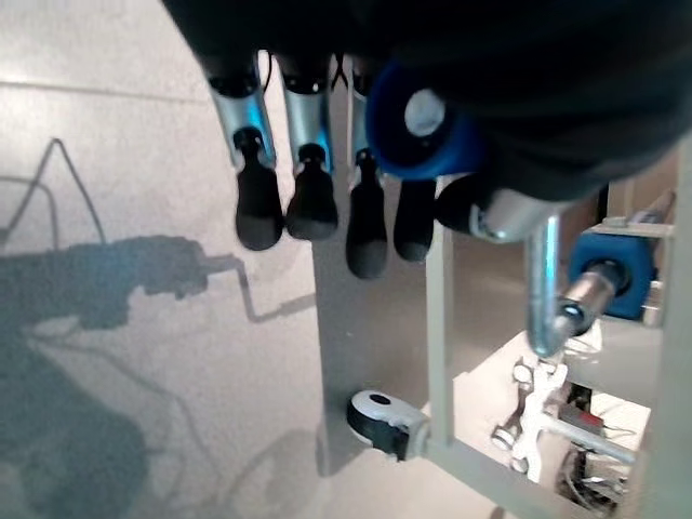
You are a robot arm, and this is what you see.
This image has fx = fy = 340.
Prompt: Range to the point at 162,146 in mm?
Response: The camera is 403 mm from the point at 162,146.

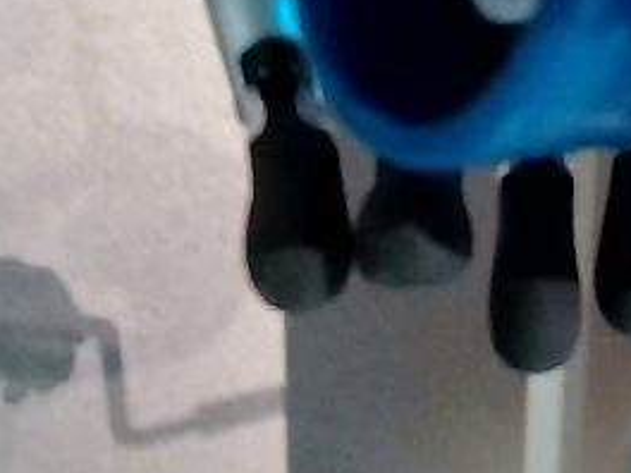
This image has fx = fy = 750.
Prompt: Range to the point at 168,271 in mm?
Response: The camera is 538 mm from the point at 168,271.

